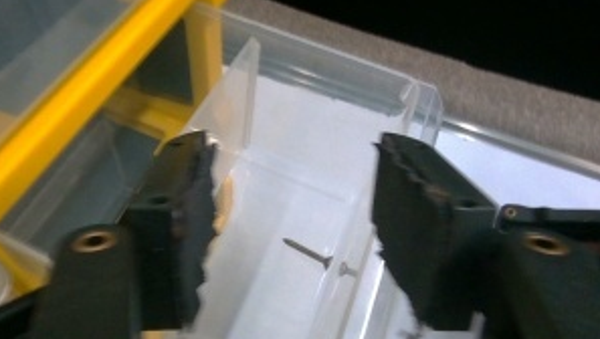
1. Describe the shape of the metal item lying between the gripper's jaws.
Long and thin, with a pointed end
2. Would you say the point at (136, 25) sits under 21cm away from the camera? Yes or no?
yes
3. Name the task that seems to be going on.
Picking up a screw from a clear container
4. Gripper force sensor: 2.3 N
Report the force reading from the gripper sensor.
The gripper force sensor reads 2.3 N.
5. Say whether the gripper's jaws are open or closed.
The gripper's jaws are open.
